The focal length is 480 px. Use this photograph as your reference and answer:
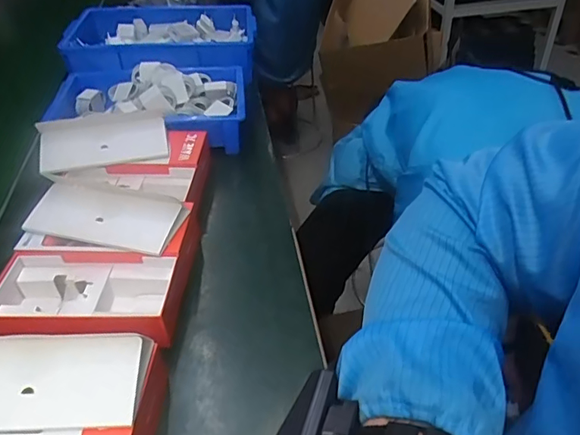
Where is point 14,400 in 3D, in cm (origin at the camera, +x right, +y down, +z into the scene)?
(-21.9, 14.6, 39.6)

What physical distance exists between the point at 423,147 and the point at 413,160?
0.096ft

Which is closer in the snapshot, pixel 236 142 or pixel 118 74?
pixel 236 142

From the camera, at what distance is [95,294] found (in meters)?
0.53

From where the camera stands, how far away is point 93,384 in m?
0.40

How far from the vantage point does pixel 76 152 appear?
68.9cm

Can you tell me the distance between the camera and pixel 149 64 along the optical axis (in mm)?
897

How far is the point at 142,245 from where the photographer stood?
558 mm

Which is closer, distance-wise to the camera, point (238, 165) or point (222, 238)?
point (222, 238)

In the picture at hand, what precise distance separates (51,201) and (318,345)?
353 mm

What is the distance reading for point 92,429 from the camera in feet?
1.27

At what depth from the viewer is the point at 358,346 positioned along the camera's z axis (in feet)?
0.95

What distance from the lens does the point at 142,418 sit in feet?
1.38

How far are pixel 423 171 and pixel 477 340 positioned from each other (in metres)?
0.47

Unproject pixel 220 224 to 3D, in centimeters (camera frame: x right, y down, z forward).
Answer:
(-9.4, 1.0, 66.1)

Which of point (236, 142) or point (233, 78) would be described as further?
point (233, 78)

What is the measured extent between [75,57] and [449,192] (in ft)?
2.80

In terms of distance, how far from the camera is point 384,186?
3.334ft

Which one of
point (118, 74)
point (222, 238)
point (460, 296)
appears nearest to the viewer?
point (460, 296)

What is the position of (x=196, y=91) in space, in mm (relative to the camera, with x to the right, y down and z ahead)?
(-155, -211, 814)

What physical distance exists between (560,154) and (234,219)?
0.46 metres

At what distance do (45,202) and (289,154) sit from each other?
1.86 metres

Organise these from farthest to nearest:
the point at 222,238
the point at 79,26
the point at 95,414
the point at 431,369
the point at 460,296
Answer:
the point at 79,26 → the point at 222,238 → the point at 95,414 → the point at 460,296 → the point at 431,369
